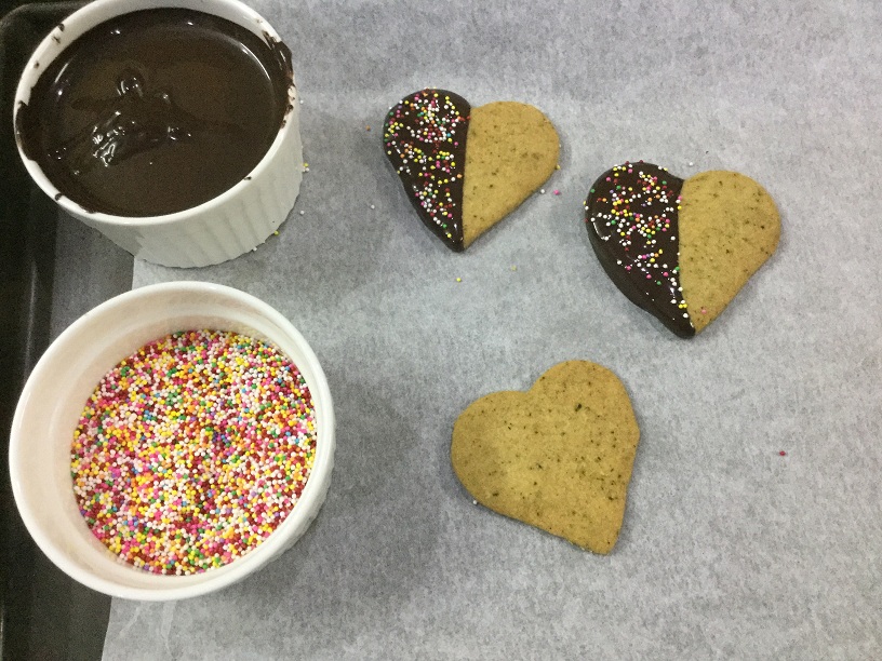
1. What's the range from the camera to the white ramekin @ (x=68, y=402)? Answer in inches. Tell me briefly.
12.0 inches, roughly.
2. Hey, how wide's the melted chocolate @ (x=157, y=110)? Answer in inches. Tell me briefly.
3.1 inches
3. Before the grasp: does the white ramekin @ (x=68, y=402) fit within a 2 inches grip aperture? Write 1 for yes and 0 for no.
0
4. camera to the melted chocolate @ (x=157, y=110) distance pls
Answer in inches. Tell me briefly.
It's roughly 12.1 inches from the lens.
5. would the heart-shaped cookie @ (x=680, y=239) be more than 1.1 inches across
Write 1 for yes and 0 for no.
1
